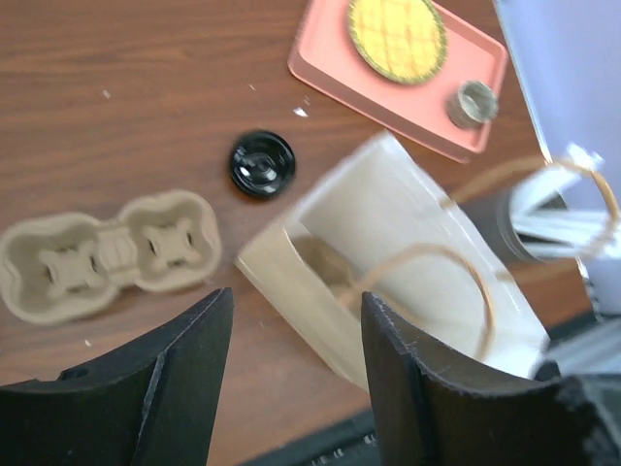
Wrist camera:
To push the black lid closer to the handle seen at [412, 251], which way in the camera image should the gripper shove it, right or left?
Right
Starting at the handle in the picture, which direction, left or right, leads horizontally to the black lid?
Left
